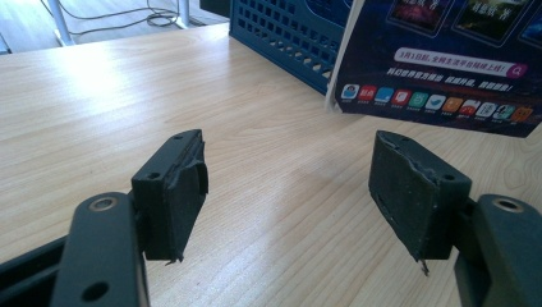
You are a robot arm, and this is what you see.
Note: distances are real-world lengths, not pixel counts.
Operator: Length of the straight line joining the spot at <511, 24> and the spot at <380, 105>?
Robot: 95 millimetres
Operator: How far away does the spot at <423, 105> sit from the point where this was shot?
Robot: 225 millimetres
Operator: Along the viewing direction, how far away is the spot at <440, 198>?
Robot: 62 millimetres
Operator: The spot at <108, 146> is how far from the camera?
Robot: 252 millimetres
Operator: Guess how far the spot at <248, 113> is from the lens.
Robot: 322 millimetres
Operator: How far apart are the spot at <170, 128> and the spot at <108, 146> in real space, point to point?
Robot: 59 millimetres
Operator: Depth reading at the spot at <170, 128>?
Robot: 281 millimetres
